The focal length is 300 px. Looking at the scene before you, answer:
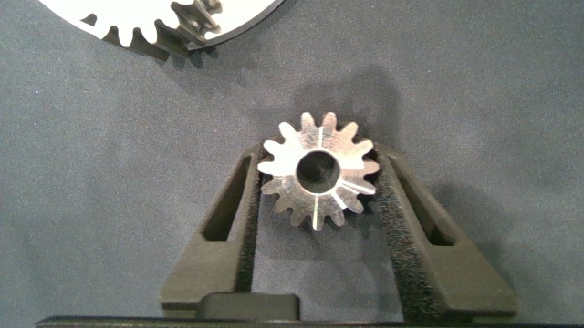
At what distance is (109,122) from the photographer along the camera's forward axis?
0.128 meters

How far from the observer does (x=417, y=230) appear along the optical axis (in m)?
0.080

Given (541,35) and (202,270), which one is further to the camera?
(541,35)

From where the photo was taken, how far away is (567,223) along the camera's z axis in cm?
12.7

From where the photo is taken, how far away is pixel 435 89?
0.396ft

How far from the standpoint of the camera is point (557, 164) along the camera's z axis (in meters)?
0.123

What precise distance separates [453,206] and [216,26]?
0.123m

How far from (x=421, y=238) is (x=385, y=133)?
5.6 cm

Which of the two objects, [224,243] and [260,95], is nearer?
[224,243]

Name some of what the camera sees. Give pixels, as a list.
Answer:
- smaller gear (318, 170)

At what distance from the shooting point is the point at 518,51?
0.117 metres

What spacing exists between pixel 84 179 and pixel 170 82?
60 millimetres

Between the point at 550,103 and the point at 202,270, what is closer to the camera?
the point at 202,270

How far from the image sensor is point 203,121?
126 mm

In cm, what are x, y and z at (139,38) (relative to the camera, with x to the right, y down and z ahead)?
(-4.9, -4.0, 9.5)

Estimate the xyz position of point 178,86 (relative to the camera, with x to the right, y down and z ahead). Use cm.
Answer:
(-4.8, -3.3, 12.5)

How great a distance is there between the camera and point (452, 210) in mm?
128

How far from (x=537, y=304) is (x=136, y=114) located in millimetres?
198
